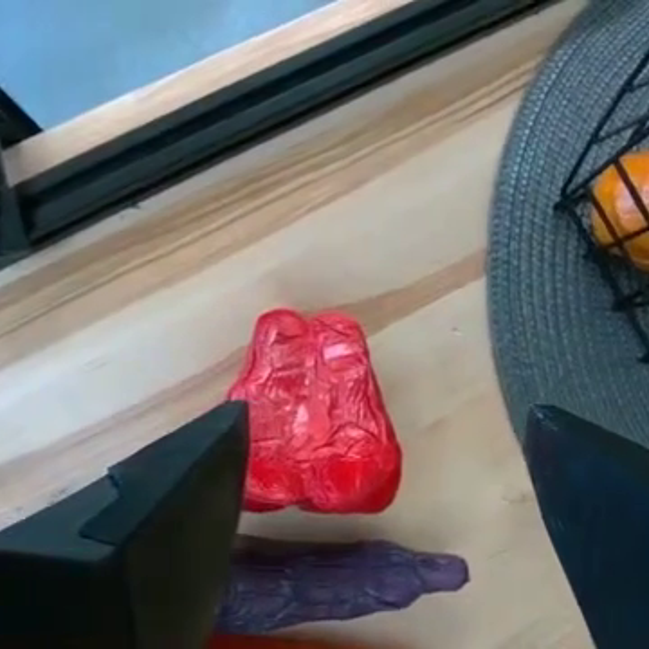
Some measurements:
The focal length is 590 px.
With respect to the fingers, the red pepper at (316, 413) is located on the left.
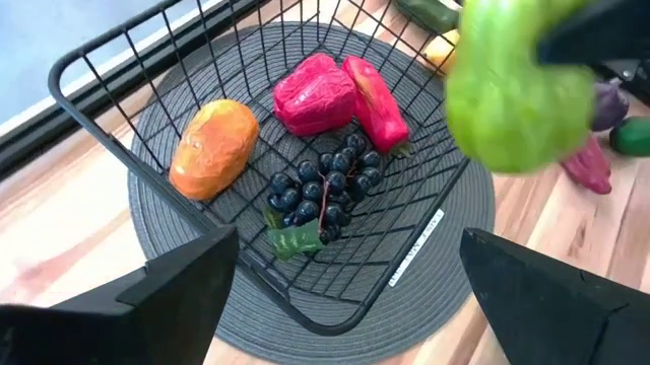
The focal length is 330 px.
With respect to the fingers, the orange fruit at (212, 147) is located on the left.
